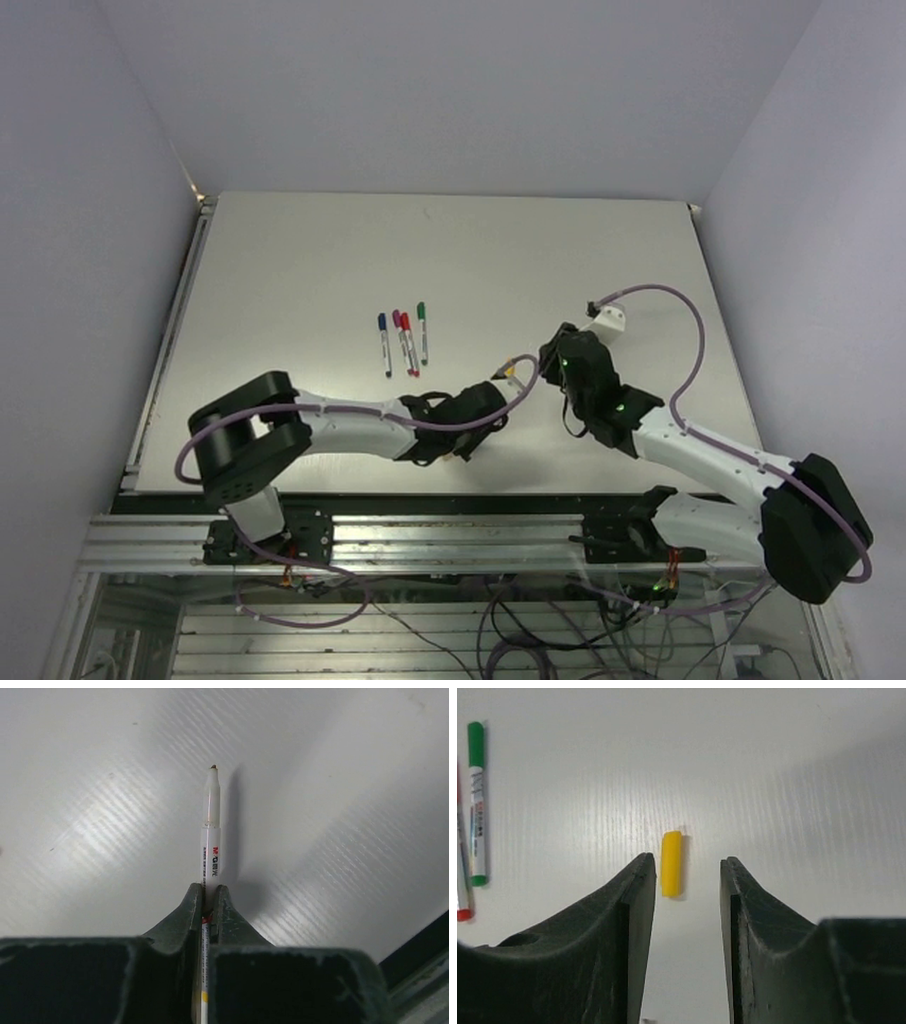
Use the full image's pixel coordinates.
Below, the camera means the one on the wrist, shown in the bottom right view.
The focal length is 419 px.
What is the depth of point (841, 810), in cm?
24.2
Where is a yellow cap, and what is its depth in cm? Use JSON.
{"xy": [670, 862], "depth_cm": 26.4}
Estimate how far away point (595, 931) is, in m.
0.080
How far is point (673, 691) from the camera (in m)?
0.299
